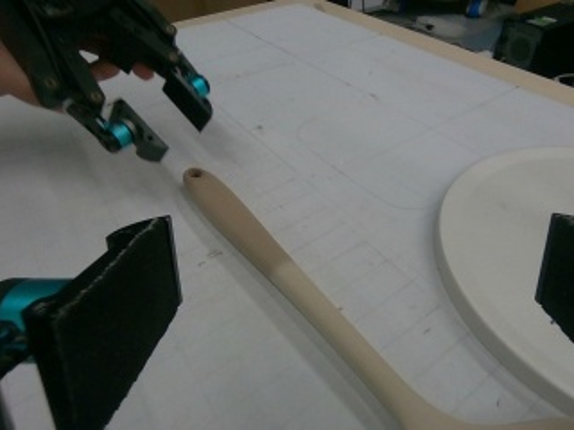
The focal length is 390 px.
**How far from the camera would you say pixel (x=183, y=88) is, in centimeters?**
It's about 26.6 centimeters away.

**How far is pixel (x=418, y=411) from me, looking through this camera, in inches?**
6.3 inches, roughly.

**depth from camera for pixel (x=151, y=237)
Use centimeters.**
8.0 centimeters or so.

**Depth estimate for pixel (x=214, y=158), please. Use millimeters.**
Estimated at 313 millimeters.

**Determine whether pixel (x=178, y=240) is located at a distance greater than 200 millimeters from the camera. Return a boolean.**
True

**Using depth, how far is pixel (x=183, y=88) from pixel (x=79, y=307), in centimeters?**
Just about 23.1 centimeters.

